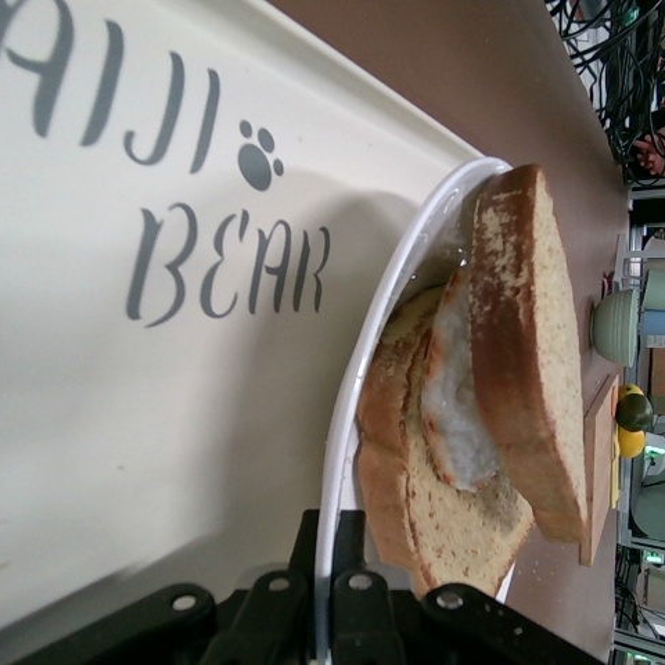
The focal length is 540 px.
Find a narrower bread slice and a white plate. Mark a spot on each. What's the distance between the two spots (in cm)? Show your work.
Narrower bread slice: pixel (525, 340), depth ≈ 13.8 cm
White plate: pixel (431, 250), depth ≈ 17.2 cm
Difference in the image plane ≈ 3.5 cm
Depth difference = 17.2 - 13.8 = 3.4 cm
Straight-line distance = √(difference in the image plane² + depth difference²) = √(3.5² + 3.4²) = 4.9 cm
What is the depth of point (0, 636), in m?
0.102
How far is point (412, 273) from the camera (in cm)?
17.0
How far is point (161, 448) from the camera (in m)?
0.133
